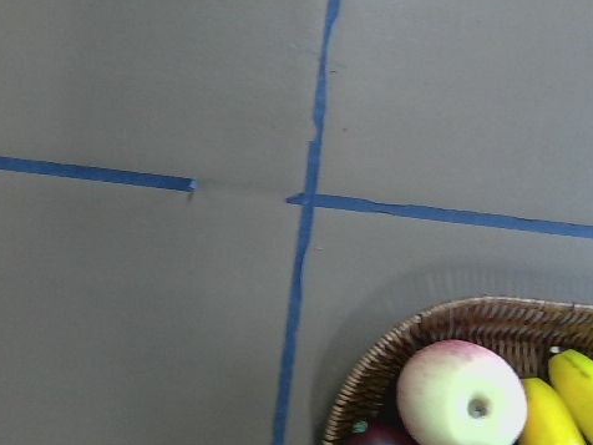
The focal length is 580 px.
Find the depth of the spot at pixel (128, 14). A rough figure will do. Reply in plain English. Maybe 442 mm.
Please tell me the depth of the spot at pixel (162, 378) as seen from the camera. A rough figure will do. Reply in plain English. Close to 428 mm.
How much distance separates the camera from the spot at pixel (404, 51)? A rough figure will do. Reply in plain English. I'd say 454 mm.
